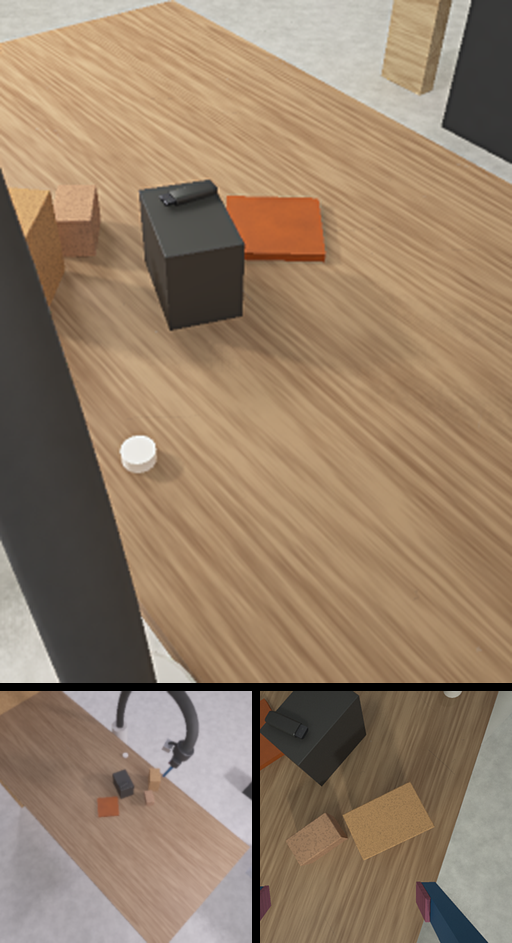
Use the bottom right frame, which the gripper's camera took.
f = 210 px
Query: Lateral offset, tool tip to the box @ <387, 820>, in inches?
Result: 1.4 inches right
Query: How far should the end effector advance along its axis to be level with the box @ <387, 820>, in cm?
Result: 10.3 centimeters
